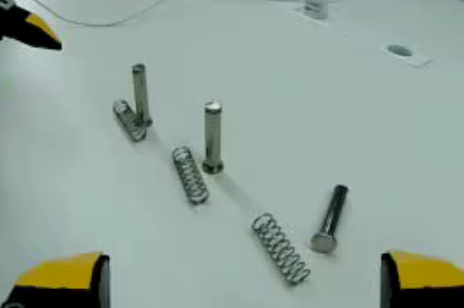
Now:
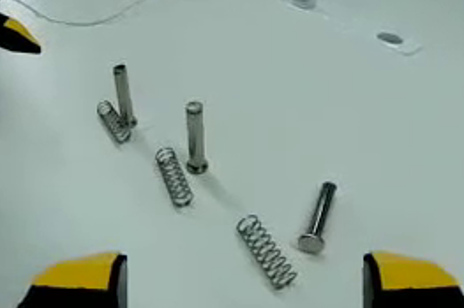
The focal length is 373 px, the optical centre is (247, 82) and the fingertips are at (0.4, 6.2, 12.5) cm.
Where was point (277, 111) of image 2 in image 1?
[290, 116]
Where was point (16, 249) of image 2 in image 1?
[27, 241]
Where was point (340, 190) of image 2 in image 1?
[351, 192]
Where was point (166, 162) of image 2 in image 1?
[182, 161]
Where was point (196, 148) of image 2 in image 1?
[213, 149]
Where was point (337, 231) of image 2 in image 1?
[349, 231]
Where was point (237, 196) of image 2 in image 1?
[251, 195]
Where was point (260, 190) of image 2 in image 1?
[274, 191]
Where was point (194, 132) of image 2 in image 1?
[212, 133]
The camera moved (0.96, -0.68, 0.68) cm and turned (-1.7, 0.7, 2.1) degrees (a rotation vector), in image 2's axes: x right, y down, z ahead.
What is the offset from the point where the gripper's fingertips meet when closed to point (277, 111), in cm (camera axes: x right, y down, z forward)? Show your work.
Match in image 1: (290, 116)
Lens distortion: small
Without the rotation = (290, 116) rotated by (1.7, -0.7, -2.1) degrees = (286, 103)
Parallax in x = 286 - 277 = 9 px, too small to triangulate
Estimated depth ~ 35.4 cm
Right of the camera = (x - centre x) * depth / focal length = (277 - 247) * 35.4 / 373 = 2.8 cm
Down from the camera = (y - centre y) * depth / focal length = (111 - 82) * 35.4 / 373 = 2.8 cm
From the fingertips = (right, down, depth) - fingertips = (2.8, 2.8, 35.4) - (0.4, 6.2, 12.5) = (2.4, -3.4, 22.9) cm
Would the fingertips close on that exact spot? no
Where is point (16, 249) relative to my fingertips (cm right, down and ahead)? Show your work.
Match in image 1: (27, 241)
Lens distortion: too large to triangulate
Estimated depth ~ 19.7 cm
Right of the camera ~ -15.5 cm
Down from the camera ~ 11.2 cm
From the fingertips = (right, down, depth) - fingertips = (-15.5, 11.2, 19.7) - (0.4, 6.2, 12.5) = (-15.9, 5.0, 7.2) cm
Would the fingertips close on that exact spot? no
